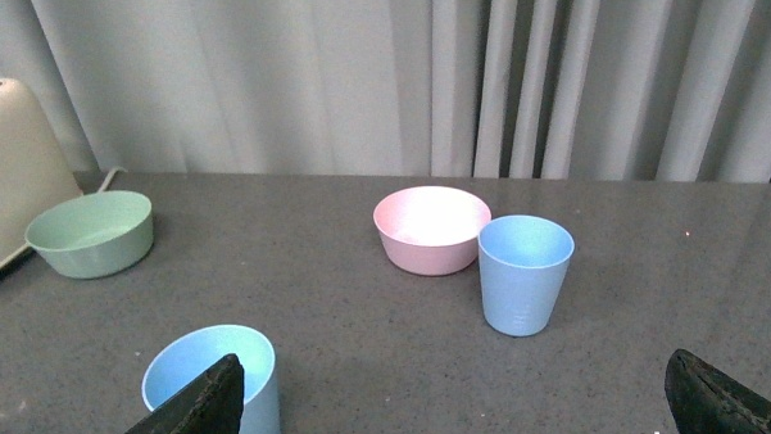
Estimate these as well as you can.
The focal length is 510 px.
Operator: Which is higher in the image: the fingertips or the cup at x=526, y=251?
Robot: The cup at x=526, y=251.
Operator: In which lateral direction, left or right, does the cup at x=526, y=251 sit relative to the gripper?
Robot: Right.
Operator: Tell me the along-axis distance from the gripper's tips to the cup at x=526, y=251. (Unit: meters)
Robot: 0.317 m.
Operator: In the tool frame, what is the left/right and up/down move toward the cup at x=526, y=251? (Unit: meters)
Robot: Right 0.093 m / down 0.157 m.
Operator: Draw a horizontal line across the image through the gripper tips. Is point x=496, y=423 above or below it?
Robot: Below.
